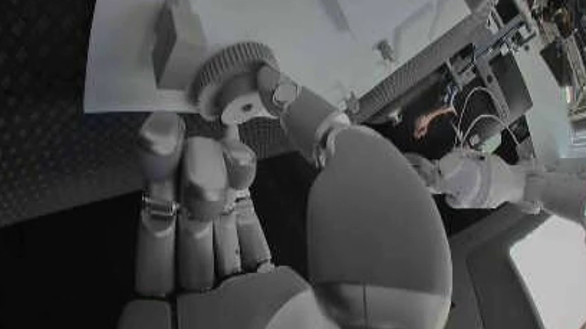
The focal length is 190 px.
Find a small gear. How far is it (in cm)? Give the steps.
Pixel: (244, 58)
Opposite edges: (197, 104), (261, 44)
Size in pixels = sqrt((261 - 197)^2 + (104 - 44)^2) = 88 px
True size ≈ 4.6 cm
Depth = focal length * true size / size in pixels = 190 * 4.6 / 88 = 9.9 cm
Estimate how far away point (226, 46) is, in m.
0.098
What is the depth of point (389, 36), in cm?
17.7
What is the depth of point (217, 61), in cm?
9.6
